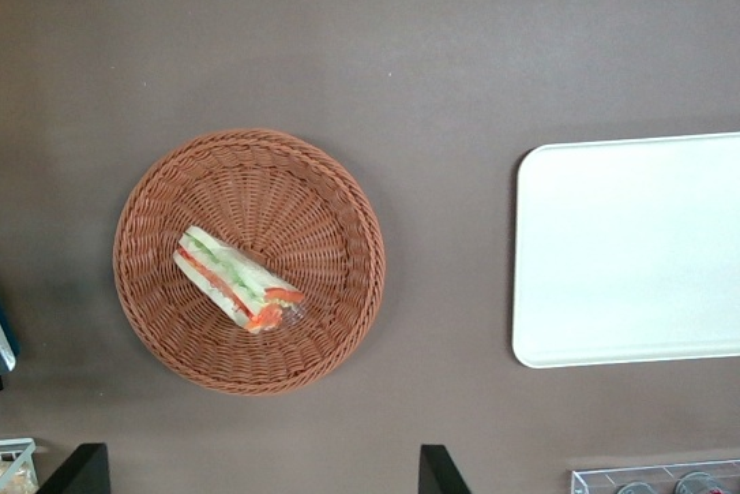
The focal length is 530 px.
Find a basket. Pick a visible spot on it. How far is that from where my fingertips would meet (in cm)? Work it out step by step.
Where the fingertips would meet: at (268, 452), depth ≈ 16.3 cm
Basket: at (266, 193), depth ≈ 58.8 cm
Ahead = object depth − fingertip depth = 58.8 − 16.3 = 42.5 cm
Right of the fingertips ≈ -3.4 cm
Down from the fingertips ≈ -15.2 cm
Straight-line distance = √(ahead² + right² + down²) = √(42.5² + (-3.4)² + (-15.2)²) = 45.3 cm
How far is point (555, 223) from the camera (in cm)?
60.5
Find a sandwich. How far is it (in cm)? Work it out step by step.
Pixel: (256, 299)
Opposite edges: (220, 306), (250, 259)
Size in the image = √((250 − 220)² + (306 − 259)²) = 56 px
Real size ≈ 5.7 cm
Depth = focal length × real size ÷ size in the image = 530 × 5.7 ÷ 56 = 53.9 cm
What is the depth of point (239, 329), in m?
0.632
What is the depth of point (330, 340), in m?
0.605
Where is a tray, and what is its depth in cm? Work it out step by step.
Pixel: (628, 224)
Opposite edges: (626, 141), (626, 360)
Size in the image = 360 − 141 = 219 px
Real size ≈ 26.4 cm
Depth = focal length × real size ÷ size in the image = 530 × 26.4 ÷ 219 = 63.9 cm
